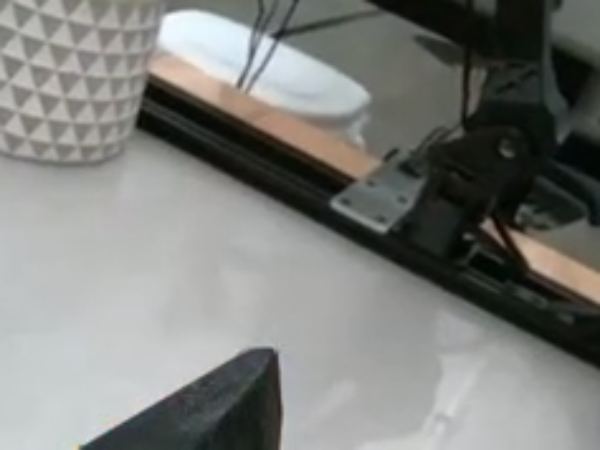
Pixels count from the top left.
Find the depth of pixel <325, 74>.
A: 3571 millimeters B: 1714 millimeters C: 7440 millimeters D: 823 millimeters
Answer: B
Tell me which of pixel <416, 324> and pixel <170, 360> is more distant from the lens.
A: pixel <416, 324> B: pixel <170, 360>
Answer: A
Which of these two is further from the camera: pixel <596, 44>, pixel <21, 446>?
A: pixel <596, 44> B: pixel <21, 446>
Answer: A
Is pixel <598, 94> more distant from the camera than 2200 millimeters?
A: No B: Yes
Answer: A
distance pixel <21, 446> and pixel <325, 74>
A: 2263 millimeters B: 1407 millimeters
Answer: B
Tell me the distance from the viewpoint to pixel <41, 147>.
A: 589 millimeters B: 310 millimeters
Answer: A
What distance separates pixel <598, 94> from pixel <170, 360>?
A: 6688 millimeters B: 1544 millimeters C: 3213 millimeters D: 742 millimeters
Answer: D
